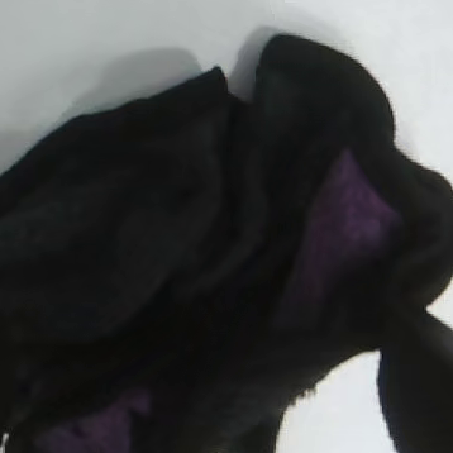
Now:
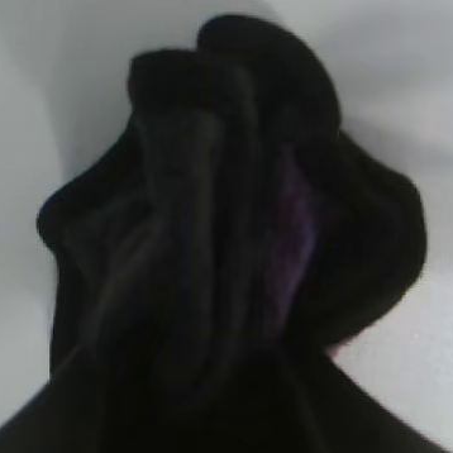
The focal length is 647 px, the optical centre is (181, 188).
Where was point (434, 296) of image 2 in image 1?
out of view
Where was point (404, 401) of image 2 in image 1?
out of view
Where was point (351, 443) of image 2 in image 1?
on the gripper
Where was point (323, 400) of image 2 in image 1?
on the gripper
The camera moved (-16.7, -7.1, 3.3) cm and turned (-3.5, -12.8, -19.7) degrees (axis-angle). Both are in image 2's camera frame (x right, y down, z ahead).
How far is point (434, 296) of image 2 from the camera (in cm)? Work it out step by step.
In image 1: out of view, so can't triangulate
Depth by eye ≈ 13.9 cm
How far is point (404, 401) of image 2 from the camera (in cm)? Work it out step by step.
In image 1: out of view, so can't triangulate
Depth by eye ≈ 14.5 cm
